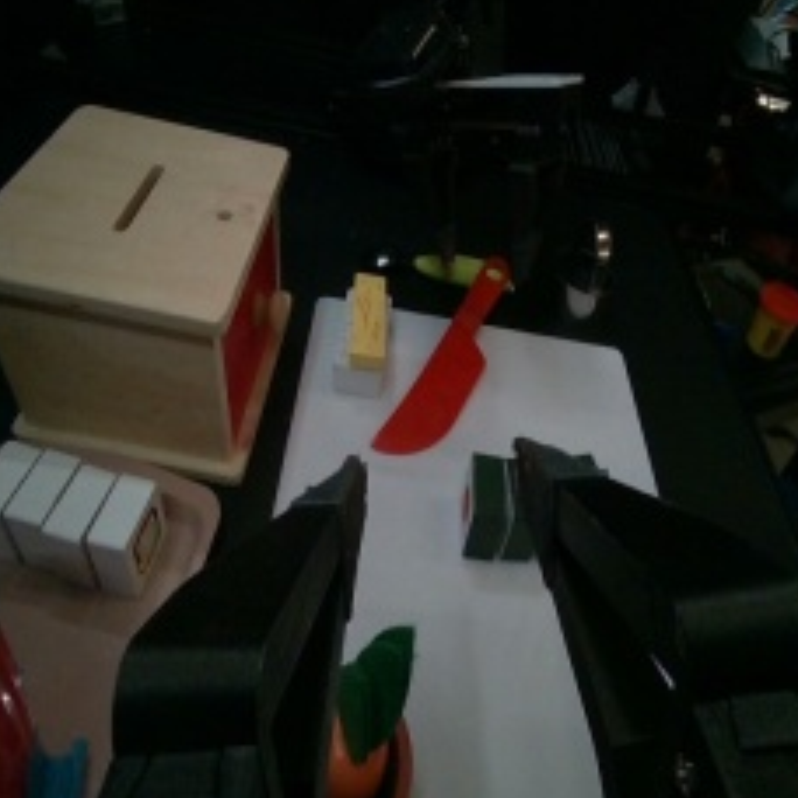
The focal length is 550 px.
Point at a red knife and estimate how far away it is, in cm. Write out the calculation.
Position in the image: (446, 379)
Endpoints: (436, 353), (477, 379)
Size in the image = sqrt((477 - 436)^2 + (379 - 353)^2) = 49 px
True size: about 3.9 cm
Distance from the camera = focal length * true size / size in the image = 550 * 3.9 / 49 = 43.8 cm
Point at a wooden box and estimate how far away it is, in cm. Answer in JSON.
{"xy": [138, 306], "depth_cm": 29.9}
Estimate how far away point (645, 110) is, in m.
0.70
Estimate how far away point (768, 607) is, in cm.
7.2
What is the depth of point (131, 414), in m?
0.35
